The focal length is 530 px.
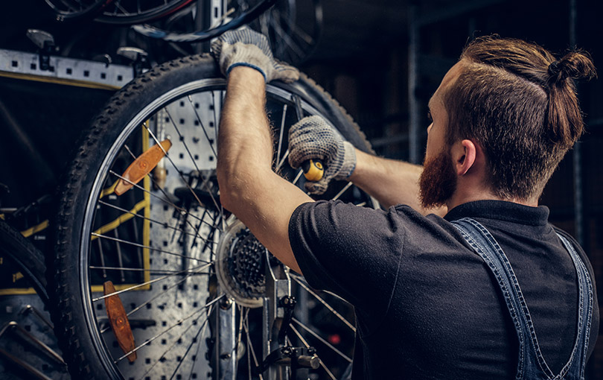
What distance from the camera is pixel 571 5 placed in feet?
7.85

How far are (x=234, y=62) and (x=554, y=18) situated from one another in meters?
4.14

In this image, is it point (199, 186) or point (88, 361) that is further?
point (199, 186)

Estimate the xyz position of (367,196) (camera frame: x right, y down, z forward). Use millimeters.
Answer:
(193, 19, 1545)

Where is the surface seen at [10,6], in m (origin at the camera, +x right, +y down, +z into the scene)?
(-0.75, -0.47, 1.35)

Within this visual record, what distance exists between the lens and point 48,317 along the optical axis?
1.24m

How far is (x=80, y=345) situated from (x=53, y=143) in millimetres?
561

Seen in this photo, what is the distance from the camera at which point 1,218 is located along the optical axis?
45.0 inches

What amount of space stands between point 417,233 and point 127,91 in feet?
2.24

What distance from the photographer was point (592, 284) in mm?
1052

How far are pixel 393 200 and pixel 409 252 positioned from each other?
0.59m

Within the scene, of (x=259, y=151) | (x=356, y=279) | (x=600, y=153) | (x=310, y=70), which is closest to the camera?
(x=356, y=279)

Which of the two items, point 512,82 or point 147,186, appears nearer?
point 512,82

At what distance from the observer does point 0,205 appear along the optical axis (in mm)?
1243

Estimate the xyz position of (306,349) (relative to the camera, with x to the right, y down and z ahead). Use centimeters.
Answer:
(1, 33, 109)

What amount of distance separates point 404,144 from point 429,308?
15.4ft

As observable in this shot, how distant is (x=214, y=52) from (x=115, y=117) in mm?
282

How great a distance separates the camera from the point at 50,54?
4.01 ft

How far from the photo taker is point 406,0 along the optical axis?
4.30 meters

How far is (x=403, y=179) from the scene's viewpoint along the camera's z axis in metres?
1.42

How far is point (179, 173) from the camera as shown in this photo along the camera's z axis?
1.37 m

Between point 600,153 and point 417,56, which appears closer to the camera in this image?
point 417,56

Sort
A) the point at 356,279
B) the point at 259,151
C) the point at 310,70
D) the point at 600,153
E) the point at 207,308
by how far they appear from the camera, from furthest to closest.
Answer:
1. the point at 310,70
2. the point at 600,153
3. the point at 207,308
4. the point at 259,151
5. the point at 356,279
